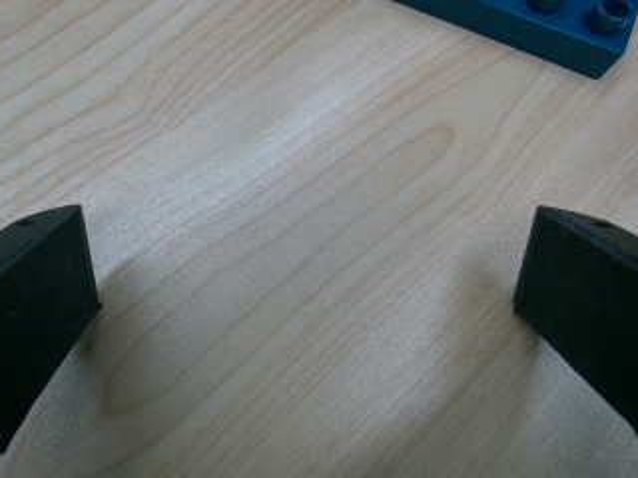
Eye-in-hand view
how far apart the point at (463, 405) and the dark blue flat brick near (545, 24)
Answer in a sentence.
Between the point at (463, 405) and the dark blue flat brick near (545, 24), the distance is 10.1 cm.
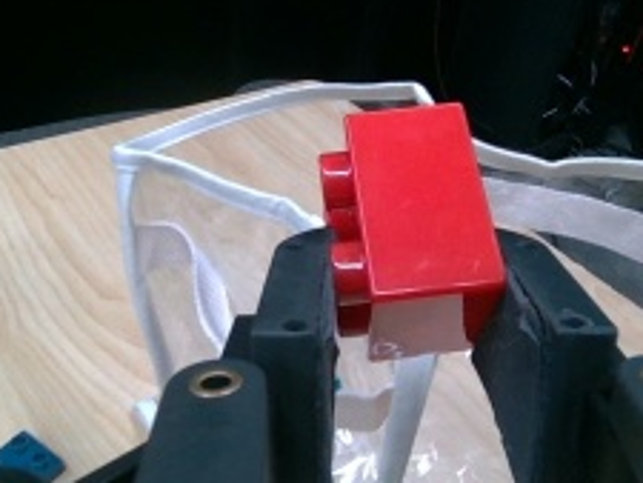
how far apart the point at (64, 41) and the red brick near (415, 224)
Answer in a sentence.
Between the point at (64, 41) and the red brick near (415, 224), the distance is 152.8 cm.
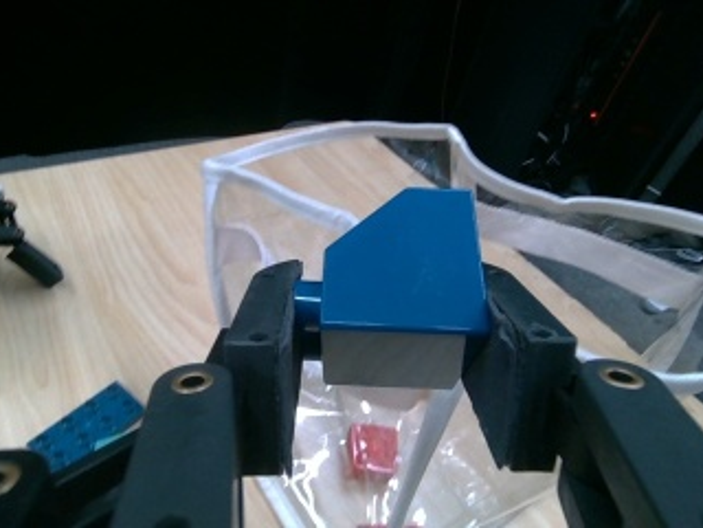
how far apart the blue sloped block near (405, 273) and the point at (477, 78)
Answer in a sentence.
Between the blue sloped block near (405, 273) and the point at (477, 78), the distance is 164.4 cm.
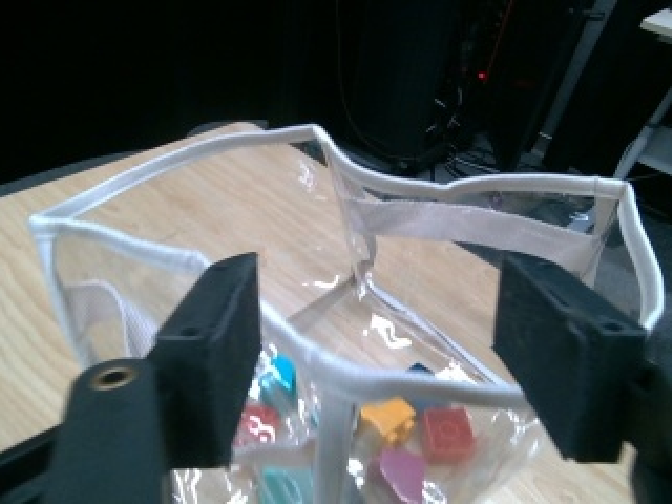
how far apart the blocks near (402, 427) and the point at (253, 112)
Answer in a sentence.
Between the blocks near (402, 427) and the point at (253, 112), the distance is 159.2 cm.
